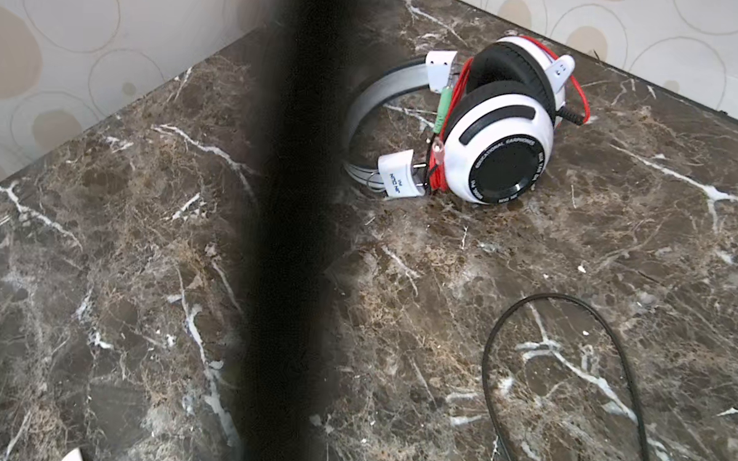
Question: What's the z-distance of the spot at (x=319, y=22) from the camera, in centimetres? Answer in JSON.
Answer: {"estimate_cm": 64.4}

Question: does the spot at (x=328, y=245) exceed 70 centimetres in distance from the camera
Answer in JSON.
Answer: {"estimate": false}

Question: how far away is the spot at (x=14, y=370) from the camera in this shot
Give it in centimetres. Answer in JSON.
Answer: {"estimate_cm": 37.4}

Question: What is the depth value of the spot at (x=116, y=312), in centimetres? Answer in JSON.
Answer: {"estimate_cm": 39.4}

